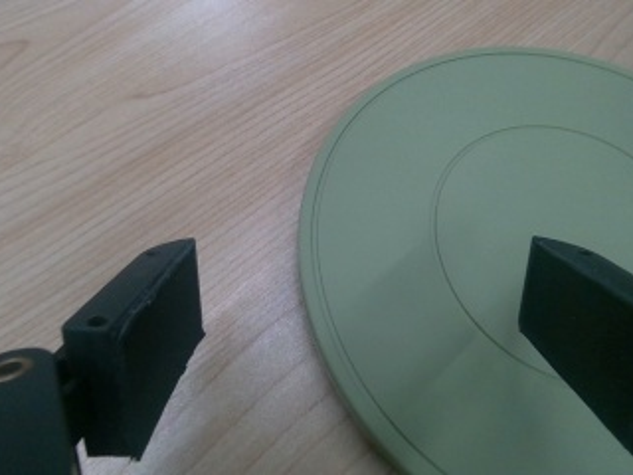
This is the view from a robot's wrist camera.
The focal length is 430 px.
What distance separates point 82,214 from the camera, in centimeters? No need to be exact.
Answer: approximately 14 centimeters
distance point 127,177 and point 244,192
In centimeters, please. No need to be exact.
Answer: approximately 4 centimeters
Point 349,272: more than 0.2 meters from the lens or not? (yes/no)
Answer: no
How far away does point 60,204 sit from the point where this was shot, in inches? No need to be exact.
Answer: approximately 5 inches
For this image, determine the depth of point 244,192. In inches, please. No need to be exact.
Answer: approximately 6 inches
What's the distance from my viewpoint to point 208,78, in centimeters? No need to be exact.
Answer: approximately 16 centimeters
